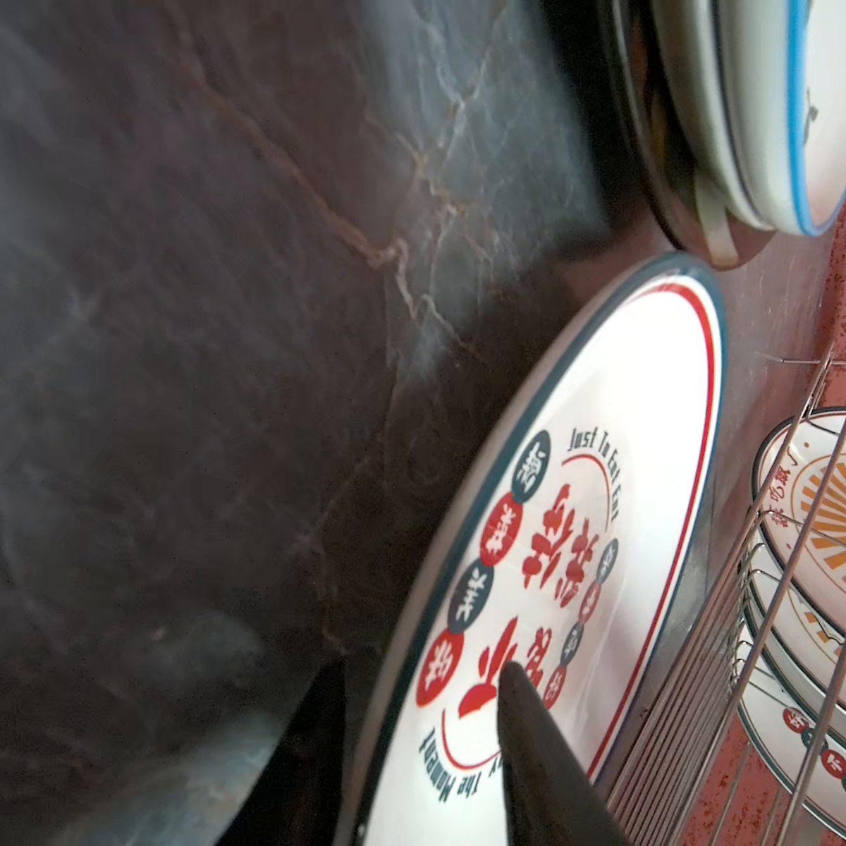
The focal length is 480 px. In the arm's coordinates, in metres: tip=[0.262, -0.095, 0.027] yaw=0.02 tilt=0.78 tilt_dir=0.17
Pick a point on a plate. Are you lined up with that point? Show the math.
Plate: pixel (557, 553)
Where the gripper would land if lowered vertically: (357, 639)
Gap right in the picture ≈ 0.071 m
Gap up in the picture ≈ -0.009 m, after correcting for the viewing angle (in raw pixels, the point is above the landing spot)
Picture right, in the arm's axes = (cos(yaw), sin(yaw)) = (cos(0.02), sin(0.02)) = (1.000, 0.020)
Picture up, in the arm's axes = (-sin(yaw), cos(yaw)) = (-0.020, 1.000)
Move = gap right × picture right + gap up × picture up = 0.071 × (1.000, 0.020) + (-0.009) × (-0.020, 1.000) = (0.071, -0.008) m
Target = tip + move = (0.262, -0.095) + (0.071, -0.008) = (0.333, -0.103) m
Length of the move = √(0.071² + (-0.008)²) = 0.071 m
Lined up (within 0.02 m)? 0.071 ≥ 0.02, so no
